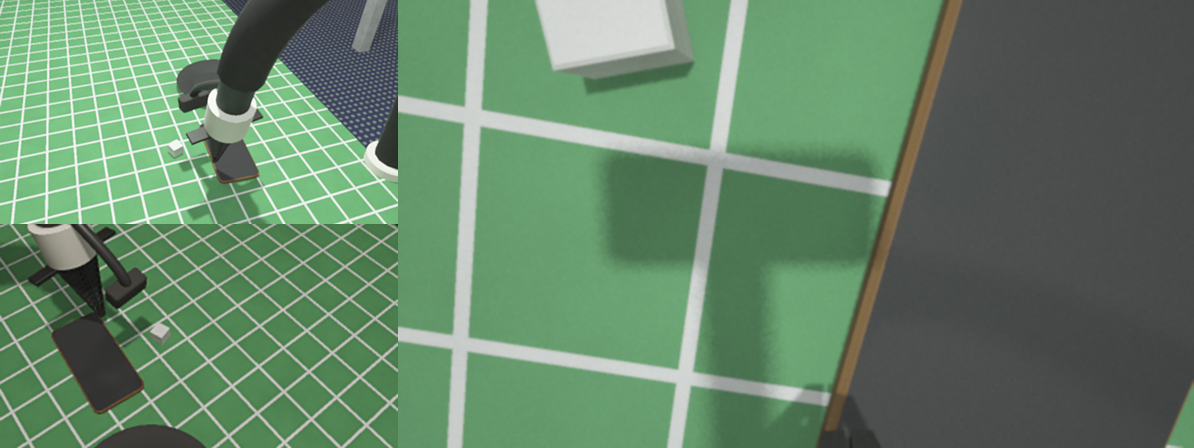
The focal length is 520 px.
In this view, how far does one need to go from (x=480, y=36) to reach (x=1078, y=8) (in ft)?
0.39

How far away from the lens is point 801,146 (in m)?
0.11

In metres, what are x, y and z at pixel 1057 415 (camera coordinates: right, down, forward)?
(0.058, 0.042, 0.116)

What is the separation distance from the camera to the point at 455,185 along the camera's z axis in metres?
0.11

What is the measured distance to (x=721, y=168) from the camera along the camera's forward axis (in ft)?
0.37

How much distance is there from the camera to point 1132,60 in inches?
3.99

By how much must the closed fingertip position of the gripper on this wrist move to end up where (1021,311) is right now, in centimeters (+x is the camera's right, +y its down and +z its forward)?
(3.9, -2.0, 1.6)

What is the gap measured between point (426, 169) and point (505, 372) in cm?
4.8

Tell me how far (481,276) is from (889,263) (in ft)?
0.29

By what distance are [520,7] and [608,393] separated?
86 millimetres

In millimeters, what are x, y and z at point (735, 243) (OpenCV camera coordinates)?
(-13, 4, 116)

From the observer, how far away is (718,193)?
113 millimetres

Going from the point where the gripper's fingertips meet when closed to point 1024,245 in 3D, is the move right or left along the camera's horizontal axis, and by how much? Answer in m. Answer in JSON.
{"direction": "right", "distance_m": 0.038}

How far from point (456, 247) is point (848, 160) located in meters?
0.09

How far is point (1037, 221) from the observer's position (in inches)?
4.22

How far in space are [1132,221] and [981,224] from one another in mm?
31

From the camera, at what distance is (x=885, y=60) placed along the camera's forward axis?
109mm

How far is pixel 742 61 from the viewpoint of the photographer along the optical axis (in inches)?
4.26

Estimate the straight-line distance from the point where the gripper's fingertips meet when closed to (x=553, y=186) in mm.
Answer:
79

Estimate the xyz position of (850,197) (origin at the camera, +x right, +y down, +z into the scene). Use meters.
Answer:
(0.012, -0.006, 0.114)

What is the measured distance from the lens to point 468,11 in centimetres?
10.5
